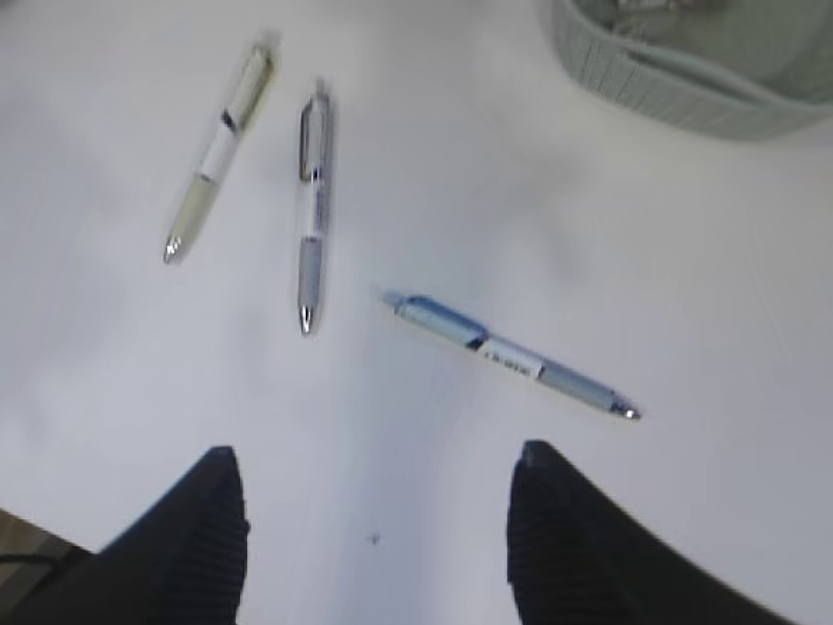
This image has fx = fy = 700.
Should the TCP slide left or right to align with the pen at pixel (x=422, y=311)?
right
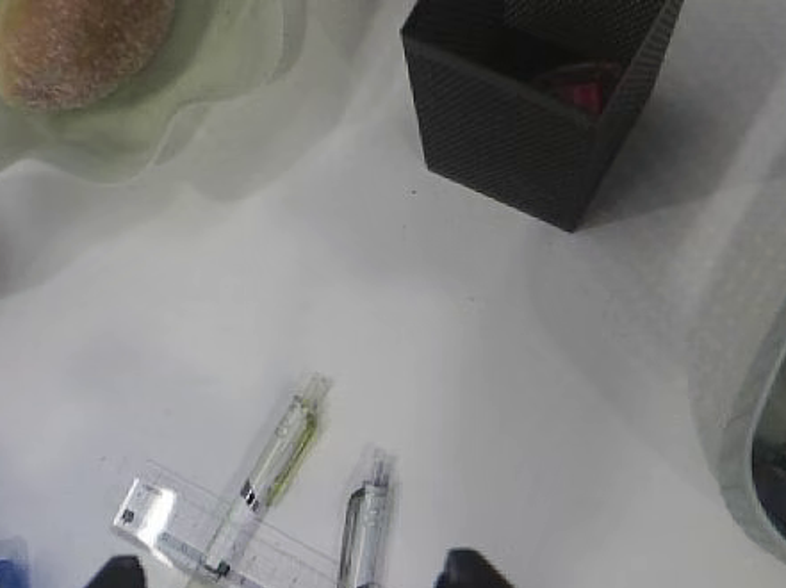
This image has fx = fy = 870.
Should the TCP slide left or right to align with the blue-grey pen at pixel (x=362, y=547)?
right
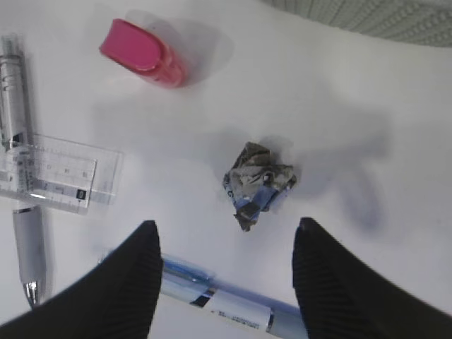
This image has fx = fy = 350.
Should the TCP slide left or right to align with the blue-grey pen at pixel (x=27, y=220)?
left
